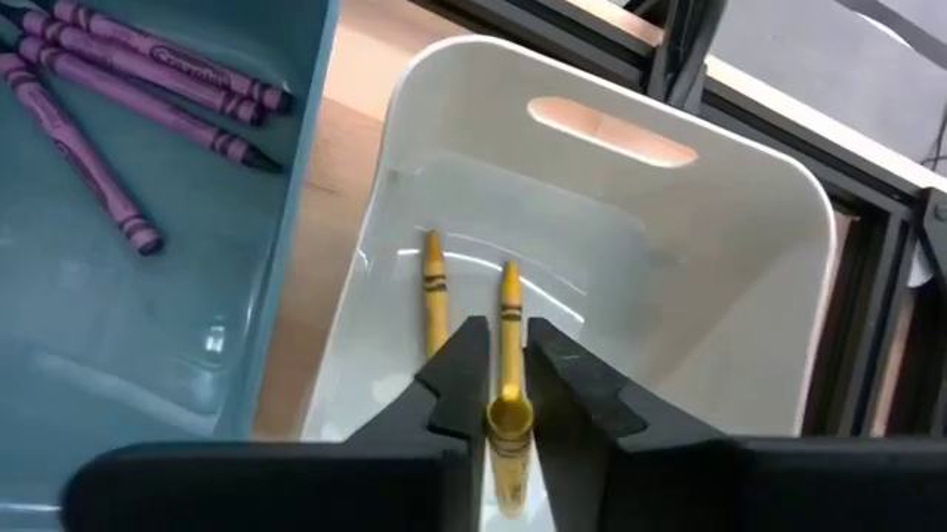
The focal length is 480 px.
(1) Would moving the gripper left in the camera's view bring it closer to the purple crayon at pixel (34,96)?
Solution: yes
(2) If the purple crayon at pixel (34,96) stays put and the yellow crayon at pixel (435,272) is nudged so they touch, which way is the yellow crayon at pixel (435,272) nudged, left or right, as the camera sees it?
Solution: left
